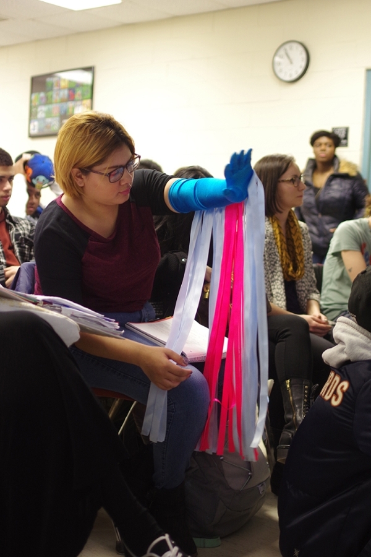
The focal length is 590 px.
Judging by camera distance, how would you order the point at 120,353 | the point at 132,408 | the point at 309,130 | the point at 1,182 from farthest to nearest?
the point at 309,130 → the point at 1,182 → the point at 132,408 → the point at 120,353

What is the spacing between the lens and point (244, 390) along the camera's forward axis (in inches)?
59.9

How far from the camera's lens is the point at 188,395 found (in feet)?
4.85

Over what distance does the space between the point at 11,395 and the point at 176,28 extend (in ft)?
17.3

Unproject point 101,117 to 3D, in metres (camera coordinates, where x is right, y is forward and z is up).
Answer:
(-0.22, 1.56, 0.42)

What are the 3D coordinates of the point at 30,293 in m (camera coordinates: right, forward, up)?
(-0.47, 1.78, -0.04)

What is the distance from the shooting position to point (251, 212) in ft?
4.91

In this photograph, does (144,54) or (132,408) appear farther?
(144,54)

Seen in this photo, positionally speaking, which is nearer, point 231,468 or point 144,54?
point 231,468

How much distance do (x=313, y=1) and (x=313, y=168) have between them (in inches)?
57.0

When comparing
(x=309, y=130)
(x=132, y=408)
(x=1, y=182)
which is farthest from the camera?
(x=309, y=130)

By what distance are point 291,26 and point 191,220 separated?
3.53m

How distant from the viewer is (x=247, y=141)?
209 inches

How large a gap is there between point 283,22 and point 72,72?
2.55 m

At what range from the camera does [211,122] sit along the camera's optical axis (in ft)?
18.2

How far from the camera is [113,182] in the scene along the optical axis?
5.12 feet

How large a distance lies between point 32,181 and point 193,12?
3097mm

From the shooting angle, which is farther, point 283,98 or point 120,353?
point 283,98

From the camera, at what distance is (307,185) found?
175 inches

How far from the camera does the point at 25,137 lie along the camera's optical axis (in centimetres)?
702

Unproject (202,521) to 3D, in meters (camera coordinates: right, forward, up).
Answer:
(0.05, 1.59, -0.66)

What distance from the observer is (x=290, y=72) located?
4996 mm

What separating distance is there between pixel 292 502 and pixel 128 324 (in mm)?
620
